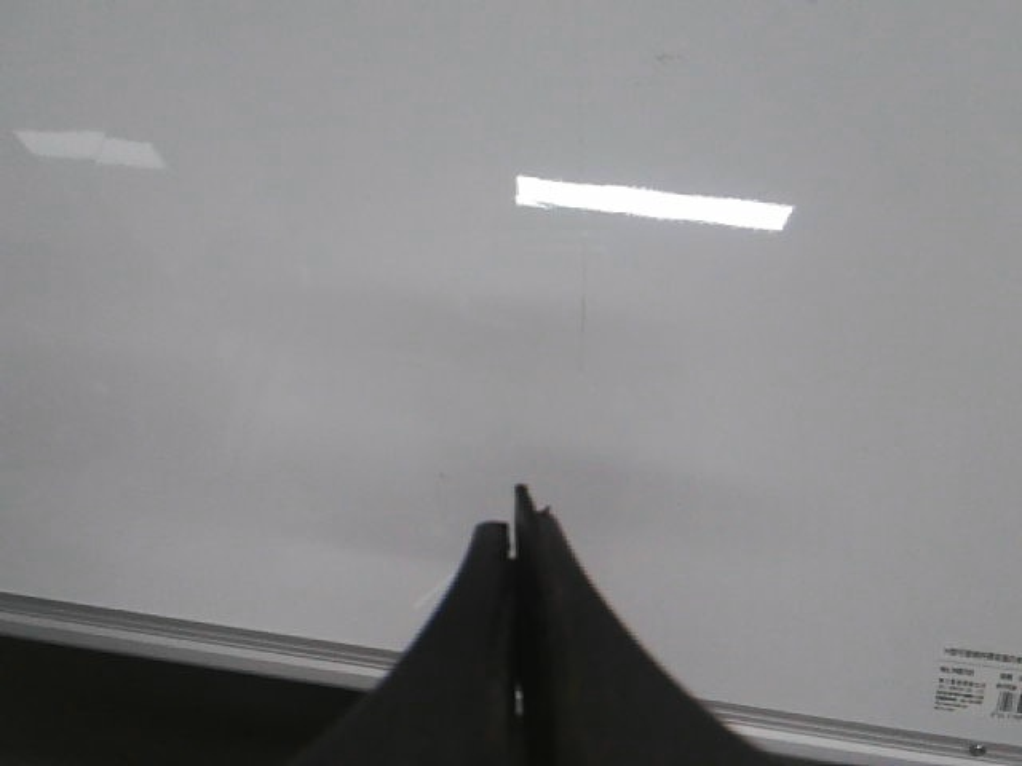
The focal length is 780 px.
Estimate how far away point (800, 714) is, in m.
0.34
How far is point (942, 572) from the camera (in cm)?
32.2
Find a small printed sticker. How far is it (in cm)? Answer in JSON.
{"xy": [978, 677], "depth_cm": 33.0}
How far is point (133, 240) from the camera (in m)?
0.32
